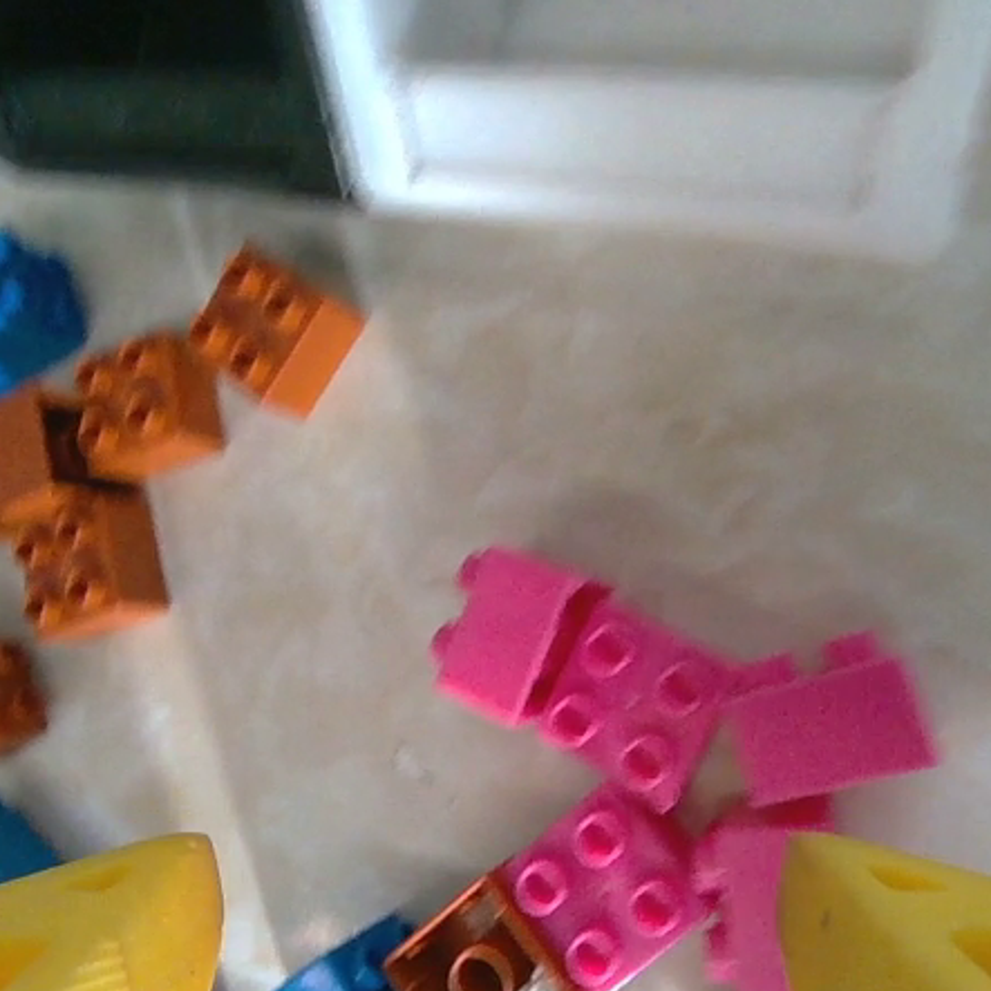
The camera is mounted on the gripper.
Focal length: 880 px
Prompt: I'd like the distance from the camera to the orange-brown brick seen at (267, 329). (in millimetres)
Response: Roughly 216 mm.

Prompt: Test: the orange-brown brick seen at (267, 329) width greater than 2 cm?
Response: yes

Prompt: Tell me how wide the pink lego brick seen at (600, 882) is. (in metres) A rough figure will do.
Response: Probably around 0.03 m.

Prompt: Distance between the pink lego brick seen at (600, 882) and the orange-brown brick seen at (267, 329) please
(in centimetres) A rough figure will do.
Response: Just about 15 cm.

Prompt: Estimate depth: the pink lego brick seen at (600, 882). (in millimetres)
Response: The depth is 174 mm.

